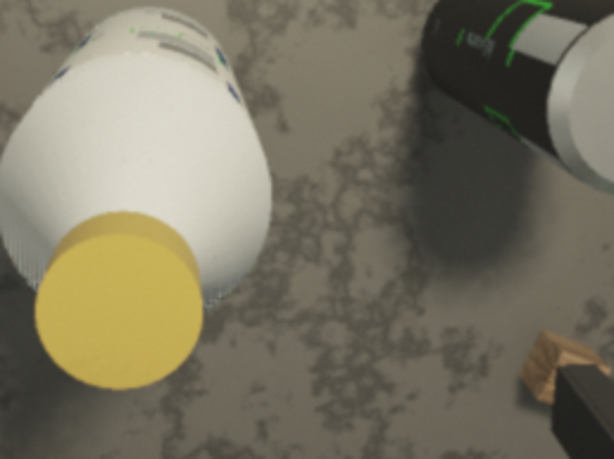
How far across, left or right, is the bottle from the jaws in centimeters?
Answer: left 1.1
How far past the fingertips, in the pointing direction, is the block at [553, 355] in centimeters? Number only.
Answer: 22.1
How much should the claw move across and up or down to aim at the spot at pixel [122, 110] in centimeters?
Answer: left 1.6 and up 2.5
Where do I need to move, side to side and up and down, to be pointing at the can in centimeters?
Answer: right 10.4 and up 2.5
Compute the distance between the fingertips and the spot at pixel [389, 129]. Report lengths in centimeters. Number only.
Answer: 25.7
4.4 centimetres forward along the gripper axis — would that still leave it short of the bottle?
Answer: Yes
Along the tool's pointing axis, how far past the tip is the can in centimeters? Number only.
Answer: 11.0
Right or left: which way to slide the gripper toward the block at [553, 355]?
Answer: right
